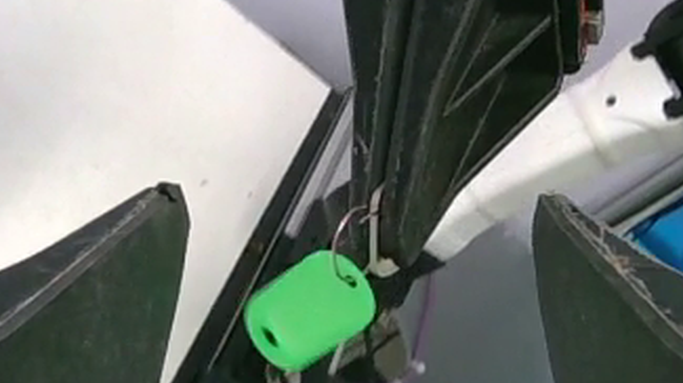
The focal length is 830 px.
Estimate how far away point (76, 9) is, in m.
0.697
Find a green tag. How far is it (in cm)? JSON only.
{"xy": [318, 304], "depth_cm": 19.8}
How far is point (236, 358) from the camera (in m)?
0.598
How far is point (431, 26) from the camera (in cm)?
19.8
